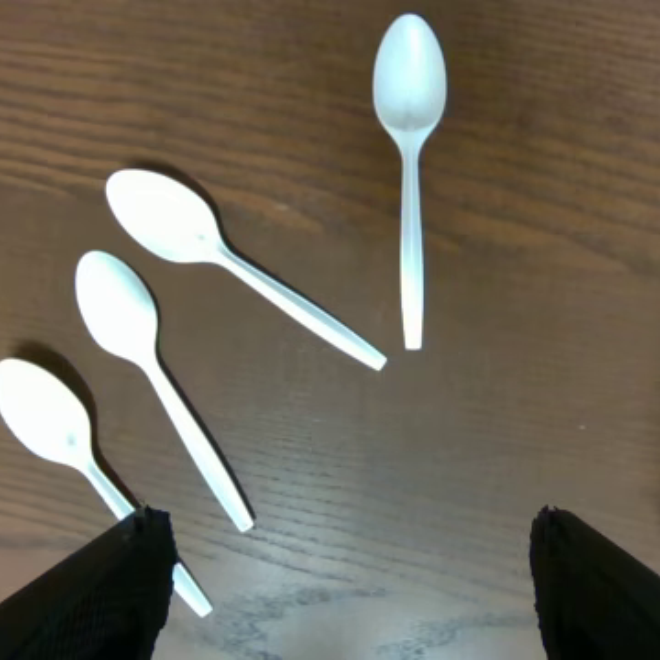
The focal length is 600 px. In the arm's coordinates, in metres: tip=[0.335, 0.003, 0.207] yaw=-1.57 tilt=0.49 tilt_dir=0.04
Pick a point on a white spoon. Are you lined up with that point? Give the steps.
White spoon: at (407, 66)
Spot straight below the gripper: (350, 409)
Error right in the picture ≈ 0.027 m
Error up in the picture ≈ 0.174 m
Picture right, in the arm's axes = (cos(yaw), sin(yaw)) = (cos(-1.57), sin(-1.57)) = (0.001, -1.000)
Picture up, in the arm's axes = (-sin(yaw), cos(yaw)) = (1.000, 0.001)
Move = error right × picture right + error up × picture up = 0.027 × (0.001, -1.000) + 0.174 × (1.000, 0.001) = (0.174, -0.027) m
Goal = tip + move = (0.335, 0.003) + (0.174, -0.027) = (0.509, -0.024) m
Length of the move = √(0.174² + (-0.027)²) = 0.176 m
Lined up (within 0.02 m)? 0.176 ≥ 0.02, so no
